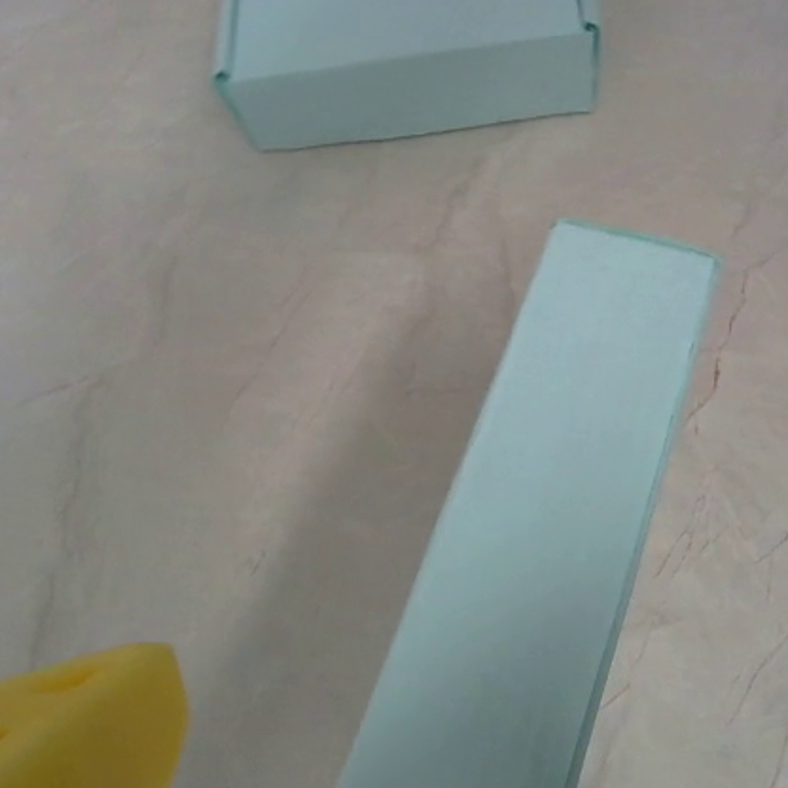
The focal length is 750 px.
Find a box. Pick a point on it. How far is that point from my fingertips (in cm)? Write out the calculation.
Where the fingertips would meet: at (507, 683), depth ≈ 9.3 cm
Box: at (345, 40), depth ≈ 29.4 cm
Ahead = object depth - fingertip depth = 29.4 - 9.3 = 20.1 cm
Right of the fingertips ≈ -6.2 cm
Down from the fingertips ≈ -17.9 cm
Straight-line distance = sqrt(ahead^2 + right^2 + down^2) = sqrt(20.1^2 + (-6.2)^2 + (-17.9)^2) = 27.6 cm
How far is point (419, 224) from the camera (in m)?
0.307
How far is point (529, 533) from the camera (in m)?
0.149
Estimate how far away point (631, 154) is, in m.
0.310
